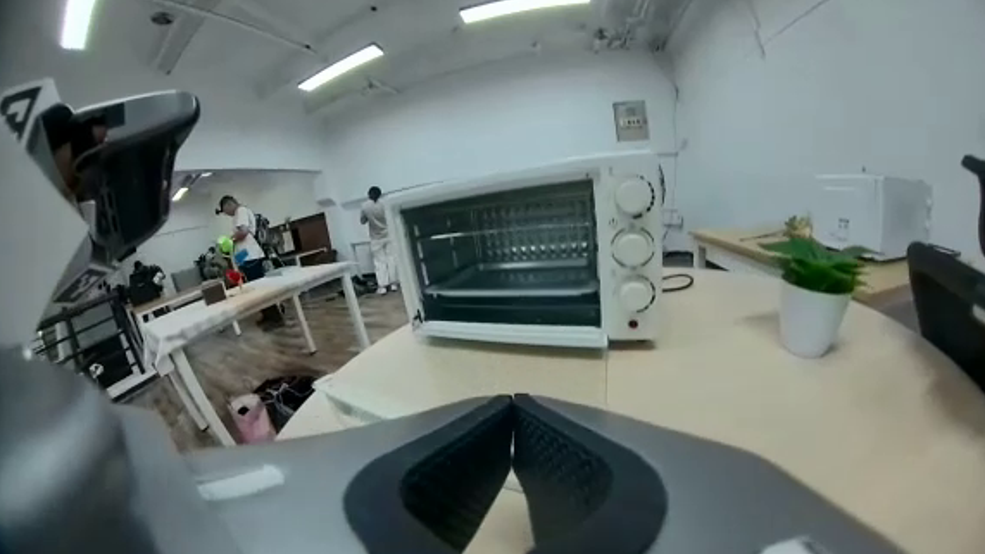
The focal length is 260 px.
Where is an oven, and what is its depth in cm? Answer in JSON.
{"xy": [528, 256], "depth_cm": 63.1}
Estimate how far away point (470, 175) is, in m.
3.794
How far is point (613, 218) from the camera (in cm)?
31.3
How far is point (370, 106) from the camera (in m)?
3.645
